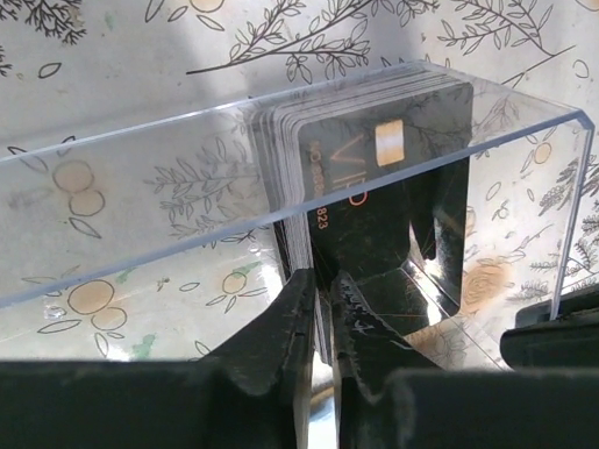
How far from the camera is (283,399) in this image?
6.3 cm

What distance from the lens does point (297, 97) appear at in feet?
0.473

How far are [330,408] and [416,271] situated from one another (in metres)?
0.077

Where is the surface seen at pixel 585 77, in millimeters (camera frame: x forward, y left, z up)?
(184, -110, 57)

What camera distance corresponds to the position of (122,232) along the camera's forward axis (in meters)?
0.144

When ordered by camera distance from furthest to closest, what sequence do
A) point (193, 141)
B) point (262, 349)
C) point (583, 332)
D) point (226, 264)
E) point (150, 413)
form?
point (226, 264), point (193, 141), point (583, 332), point (262, 349), point (150, 413)

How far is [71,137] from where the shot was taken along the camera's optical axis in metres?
0.128

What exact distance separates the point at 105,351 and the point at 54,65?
0.088 meters

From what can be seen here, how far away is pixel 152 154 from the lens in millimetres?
137

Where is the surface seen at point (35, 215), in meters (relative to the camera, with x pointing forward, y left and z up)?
(0.134, 0.069, 0.002)

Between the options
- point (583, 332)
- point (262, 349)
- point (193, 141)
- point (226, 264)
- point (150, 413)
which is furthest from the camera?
point (226, 264)

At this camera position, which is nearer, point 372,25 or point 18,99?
point 18,99

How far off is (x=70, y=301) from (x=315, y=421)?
11.5 centimetres

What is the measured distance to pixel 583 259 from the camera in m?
0.241

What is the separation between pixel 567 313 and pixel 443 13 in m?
0.096

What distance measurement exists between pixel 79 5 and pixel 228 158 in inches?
2.08

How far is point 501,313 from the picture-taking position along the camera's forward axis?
9.29 inches

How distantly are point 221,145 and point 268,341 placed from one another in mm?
71

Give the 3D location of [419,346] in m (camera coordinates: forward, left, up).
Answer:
(0.221, -0.054, -0.054)

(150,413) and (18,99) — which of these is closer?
(150,413)

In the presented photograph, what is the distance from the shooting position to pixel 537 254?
0.737 feet

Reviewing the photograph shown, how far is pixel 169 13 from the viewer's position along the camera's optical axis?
12.3 cm

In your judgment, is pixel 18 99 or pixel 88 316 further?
pixel 88 316
